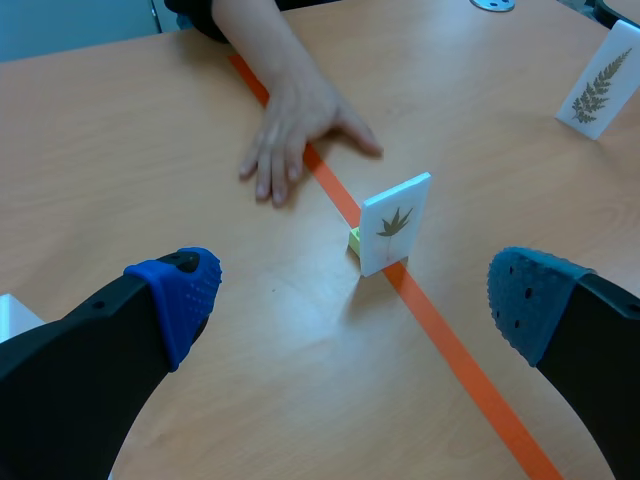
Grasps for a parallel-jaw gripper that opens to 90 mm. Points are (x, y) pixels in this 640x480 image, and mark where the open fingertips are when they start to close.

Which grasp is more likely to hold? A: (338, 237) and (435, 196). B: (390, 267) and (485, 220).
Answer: A

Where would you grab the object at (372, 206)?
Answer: [[350, 240], [428, 198]]

